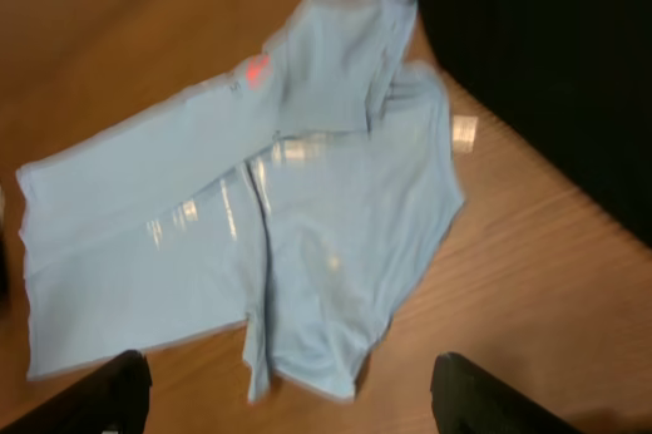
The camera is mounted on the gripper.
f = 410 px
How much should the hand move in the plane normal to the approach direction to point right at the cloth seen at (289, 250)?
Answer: It's 3 millimeters to the left and 158 millimeters down.
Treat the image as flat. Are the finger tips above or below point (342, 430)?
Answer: In the image, the finger tips are above point (342, 430).
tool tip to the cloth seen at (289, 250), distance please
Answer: It's 390 millimeters.
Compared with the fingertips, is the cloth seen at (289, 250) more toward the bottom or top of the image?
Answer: The cloth seen at (289, 250) is closer to the top edge than the fingertips.
